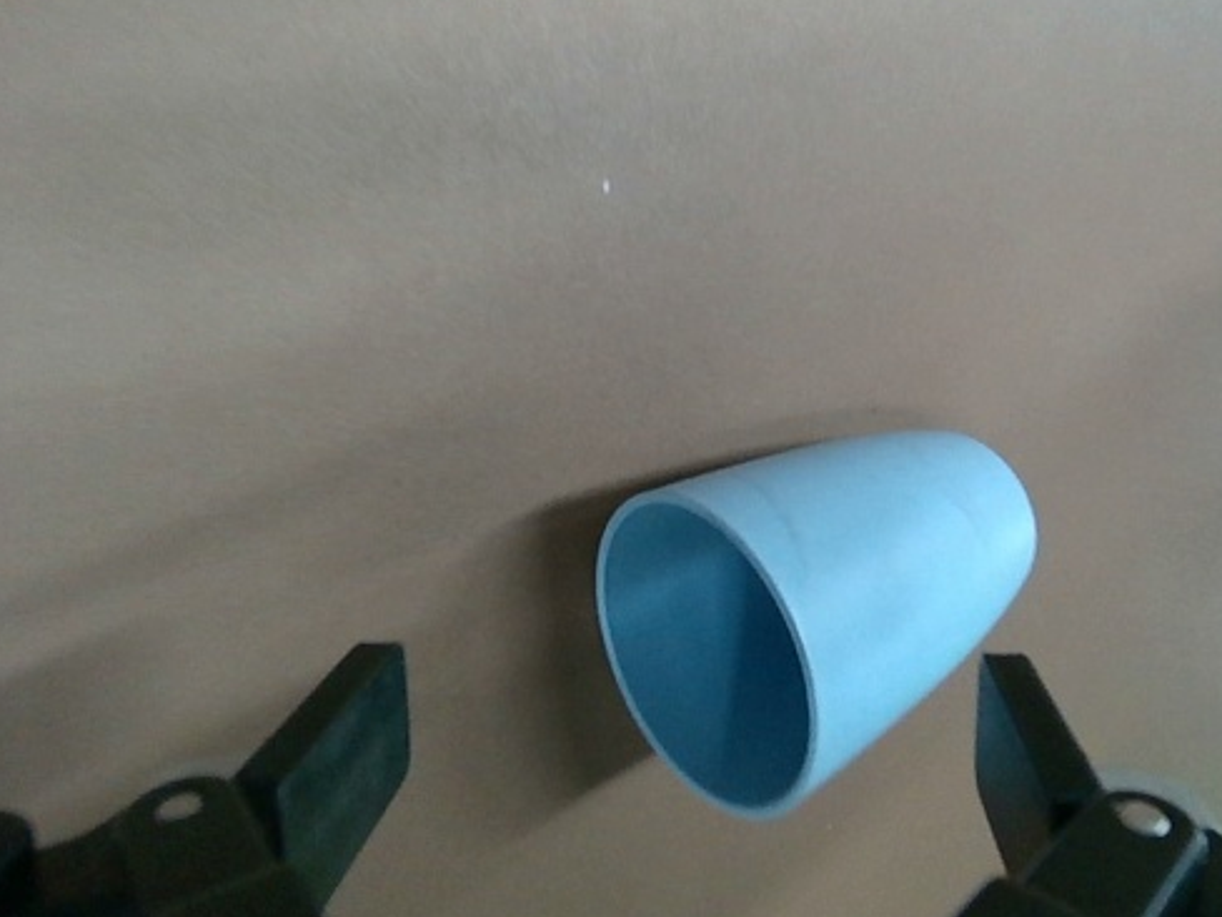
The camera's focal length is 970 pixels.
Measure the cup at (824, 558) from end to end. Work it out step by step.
Physical size ≈ 11.2 cm
Endpoints: (634, 719), (967, 438)
Size in the image = √((967 - 634)² + (719 - 438)²) = 436 px
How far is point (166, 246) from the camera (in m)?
0.183
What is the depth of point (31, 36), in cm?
16.9
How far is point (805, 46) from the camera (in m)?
0.269
